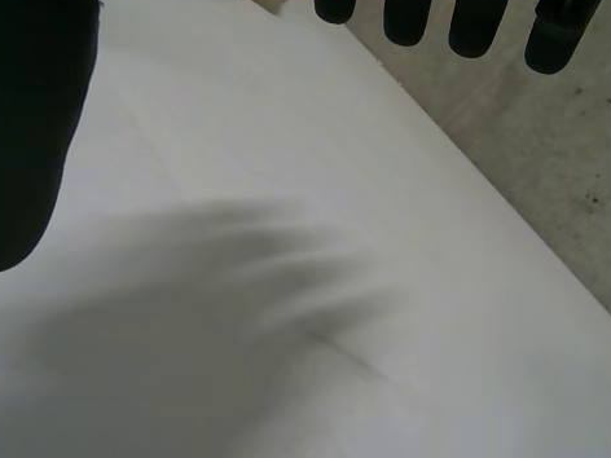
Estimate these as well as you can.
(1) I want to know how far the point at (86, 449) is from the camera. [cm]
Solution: 13.1 centimetres
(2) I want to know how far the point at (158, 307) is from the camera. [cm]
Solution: 17.9 centimetres
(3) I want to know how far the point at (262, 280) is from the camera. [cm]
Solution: 22.5 centimetres
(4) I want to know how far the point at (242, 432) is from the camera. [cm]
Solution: 16.5 centimetres
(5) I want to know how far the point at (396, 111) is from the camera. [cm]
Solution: 60.0 centimetres
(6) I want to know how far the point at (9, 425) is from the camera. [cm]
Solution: 12.4 centimetres
